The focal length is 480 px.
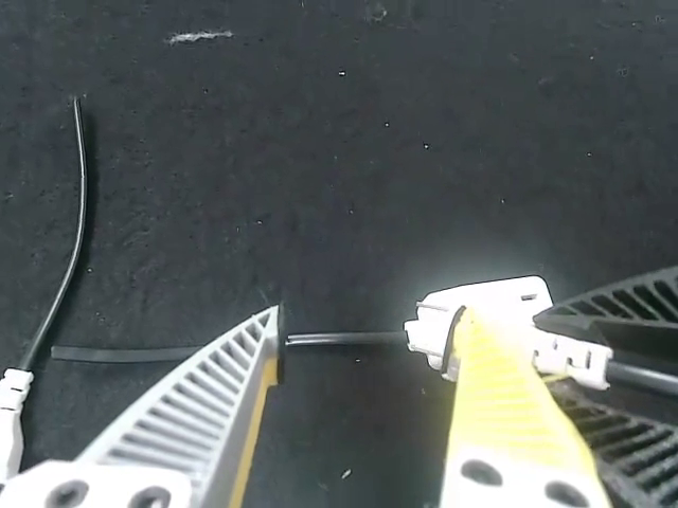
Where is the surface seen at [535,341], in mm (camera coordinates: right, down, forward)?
(52, 24, 120)

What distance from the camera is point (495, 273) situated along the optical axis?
0.211 m

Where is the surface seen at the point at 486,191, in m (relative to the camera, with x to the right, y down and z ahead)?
(0.077, -0.026, 0.231)

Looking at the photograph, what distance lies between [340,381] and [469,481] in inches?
4.65

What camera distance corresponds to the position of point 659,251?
22.1cm

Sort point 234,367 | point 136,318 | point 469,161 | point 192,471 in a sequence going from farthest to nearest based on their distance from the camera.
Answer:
point 469,161 → point 136,318 → point 234,367 → point 192,471

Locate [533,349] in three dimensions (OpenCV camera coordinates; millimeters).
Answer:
(51, 26, 120)

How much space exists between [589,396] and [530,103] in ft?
0.634

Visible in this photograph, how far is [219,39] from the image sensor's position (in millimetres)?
268

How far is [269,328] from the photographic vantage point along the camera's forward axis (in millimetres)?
113

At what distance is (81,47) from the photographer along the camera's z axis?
0.260m

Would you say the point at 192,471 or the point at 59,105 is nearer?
the point at 192,471

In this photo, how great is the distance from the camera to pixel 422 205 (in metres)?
0.225

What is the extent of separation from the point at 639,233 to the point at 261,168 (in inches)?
7.06

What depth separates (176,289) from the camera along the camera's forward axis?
200 mm

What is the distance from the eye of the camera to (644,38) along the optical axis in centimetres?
28.7

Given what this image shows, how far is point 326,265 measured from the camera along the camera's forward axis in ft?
0.684

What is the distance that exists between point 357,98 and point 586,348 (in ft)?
0.591

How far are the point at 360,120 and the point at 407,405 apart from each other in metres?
0.141

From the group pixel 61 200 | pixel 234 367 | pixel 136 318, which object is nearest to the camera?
pixel 234 367

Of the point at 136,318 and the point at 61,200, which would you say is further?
the point at 61,200

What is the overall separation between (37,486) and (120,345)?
0.412 ft

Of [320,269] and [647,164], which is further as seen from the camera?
[647,164]
